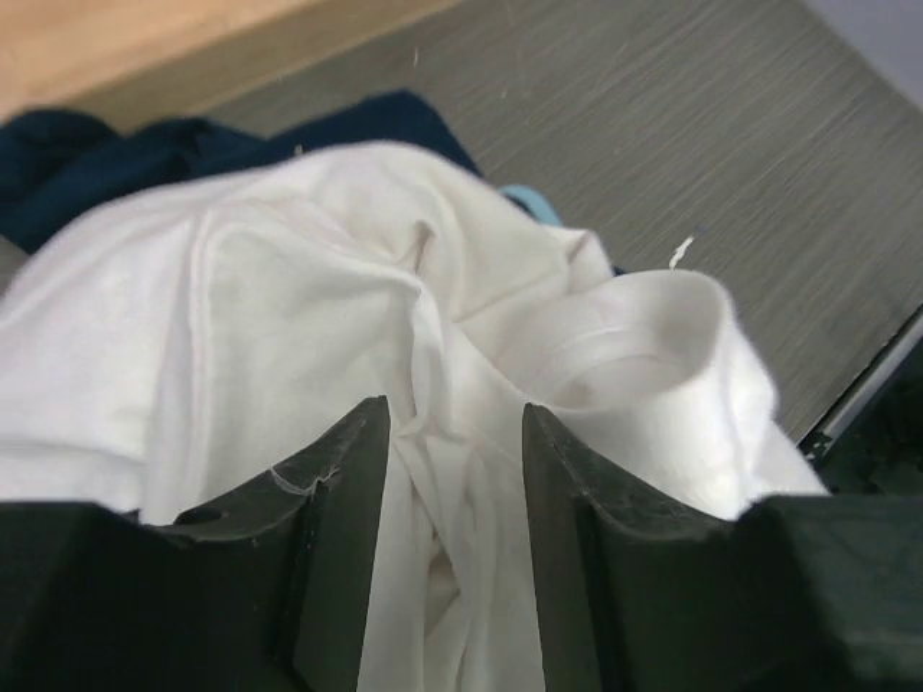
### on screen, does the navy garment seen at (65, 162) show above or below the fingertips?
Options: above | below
above

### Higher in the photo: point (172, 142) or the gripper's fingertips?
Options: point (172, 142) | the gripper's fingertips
point (172, 142)

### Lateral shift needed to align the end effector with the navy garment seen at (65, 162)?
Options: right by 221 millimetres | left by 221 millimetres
left by 221 millimetres

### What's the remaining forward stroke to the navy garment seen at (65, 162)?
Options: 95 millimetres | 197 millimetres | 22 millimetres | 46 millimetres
197 millimetres

